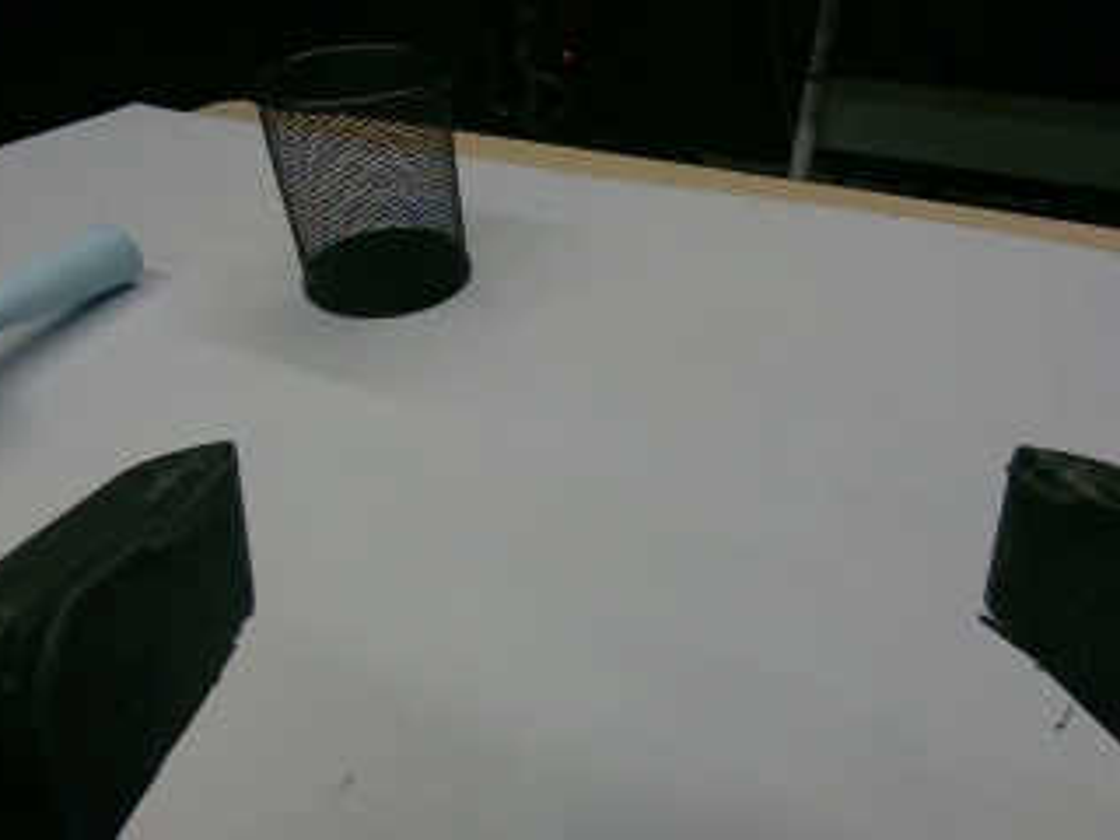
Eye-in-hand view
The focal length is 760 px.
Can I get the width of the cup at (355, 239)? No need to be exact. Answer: 3in or so.
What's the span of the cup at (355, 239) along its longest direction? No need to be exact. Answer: around 5in
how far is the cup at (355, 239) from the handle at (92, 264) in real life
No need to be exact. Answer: About 5in.
